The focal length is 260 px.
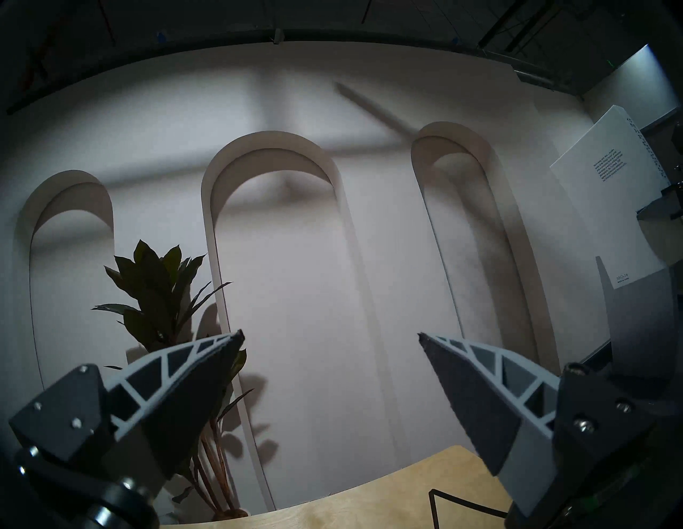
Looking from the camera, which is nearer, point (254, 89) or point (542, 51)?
point (254, 89)

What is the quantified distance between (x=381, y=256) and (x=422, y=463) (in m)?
1.098

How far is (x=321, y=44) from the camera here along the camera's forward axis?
1720mm

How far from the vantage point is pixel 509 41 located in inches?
114.43

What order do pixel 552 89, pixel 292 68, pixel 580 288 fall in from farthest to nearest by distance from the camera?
pixel 552 89
pixel 580 288
pixel 292 68

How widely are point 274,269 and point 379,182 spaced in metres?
0.828

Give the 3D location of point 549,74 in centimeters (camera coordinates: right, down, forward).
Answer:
(270.5, -237.8, 252.6)

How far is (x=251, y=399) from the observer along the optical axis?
1376mm

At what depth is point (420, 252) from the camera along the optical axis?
1.535 m

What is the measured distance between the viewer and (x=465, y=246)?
1832mm

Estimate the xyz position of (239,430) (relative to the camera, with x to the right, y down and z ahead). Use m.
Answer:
(-0.463, 0.815, 1.165)

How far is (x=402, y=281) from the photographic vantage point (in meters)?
1.477

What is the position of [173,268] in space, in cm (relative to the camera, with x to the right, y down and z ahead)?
(-65.6, 2.4, 100.1)

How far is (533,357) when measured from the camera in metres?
1.772

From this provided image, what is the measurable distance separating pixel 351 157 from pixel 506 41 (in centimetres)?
371.8

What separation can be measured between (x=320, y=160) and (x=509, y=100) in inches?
75.28

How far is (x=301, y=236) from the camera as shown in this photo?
5.250 feet

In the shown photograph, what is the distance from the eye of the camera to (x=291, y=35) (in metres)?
1.707

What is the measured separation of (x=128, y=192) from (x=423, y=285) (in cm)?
173.0

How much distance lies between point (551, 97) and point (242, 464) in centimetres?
453.6

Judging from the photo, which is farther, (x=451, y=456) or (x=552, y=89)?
(x=552, y=89)

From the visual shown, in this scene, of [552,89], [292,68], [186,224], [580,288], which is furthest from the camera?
[552,89]

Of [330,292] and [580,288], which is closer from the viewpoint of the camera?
[330,292]
